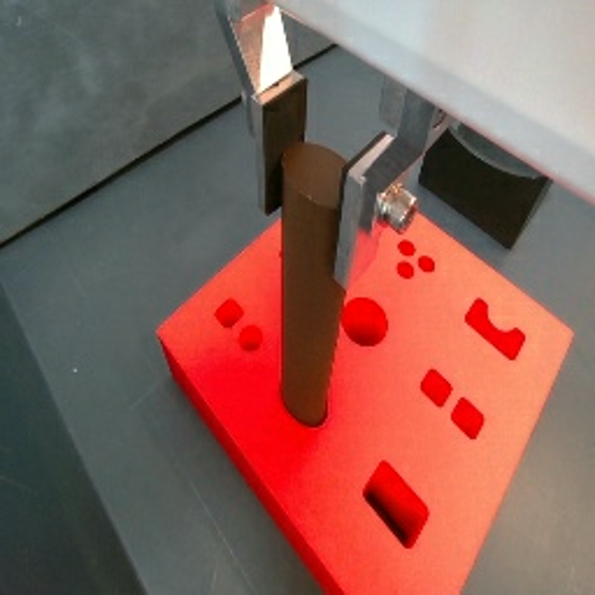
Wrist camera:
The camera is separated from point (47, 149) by 0.387 meters.
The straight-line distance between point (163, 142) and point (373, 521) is 0.412 meters.
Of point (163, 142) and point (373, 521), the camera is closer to point (373, 521).
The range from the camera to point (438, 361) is 0.263 meters.
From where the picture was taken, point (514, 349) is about 0.281 meters away.
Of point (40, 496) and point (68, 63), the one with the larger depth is point (68, 63).
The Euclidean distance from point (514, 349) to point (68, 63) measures 0.488 meters.
